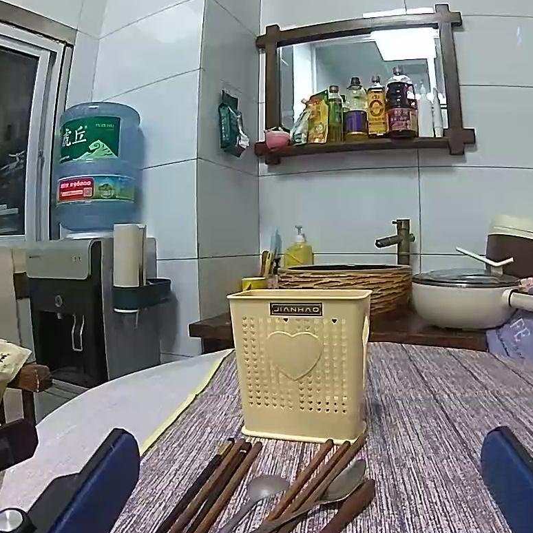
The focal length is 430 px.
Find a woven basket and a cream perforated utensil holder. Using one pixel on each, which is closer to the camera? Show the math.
Woven basket: at (390, 283), depth ≈ 108.5 cm
Cream perforated utensil holder: at (301, 342), depth ≈ 42.0 cm
Compare the depths: 42.0 < 108.5
Closer: cream perforated utensil holder
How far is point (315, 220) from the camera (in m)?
1.50
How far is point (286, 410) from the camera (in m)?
0.44
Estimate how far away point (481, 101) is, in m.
1.25
